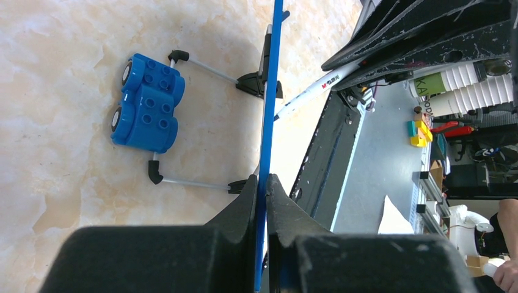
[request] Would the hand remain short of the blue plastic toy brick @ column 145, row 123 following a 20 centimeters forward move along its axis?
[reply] no
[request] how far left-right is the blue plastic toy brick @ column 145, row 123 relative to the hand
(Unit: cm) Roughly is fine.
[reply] 11 to the left
